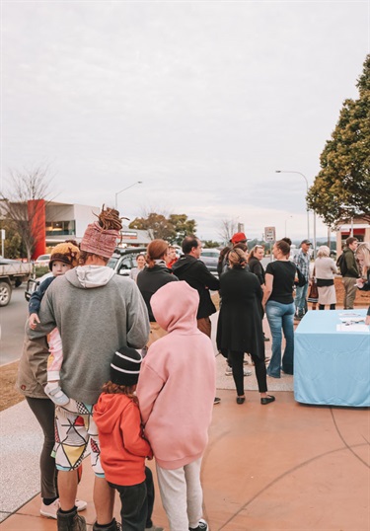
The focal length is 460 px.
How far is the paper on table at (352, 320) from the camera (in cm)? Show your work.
Edge pixels: (340, 320), (364, 319)
Actual size ~ 30.6 cm
Size in the image = sqrt((364 - 340)**2 + (320 - 319)**2) = 24 px
Depth = focal length * actual size / size in the image = 460 * 30.6 / 24 = 586.5 cm
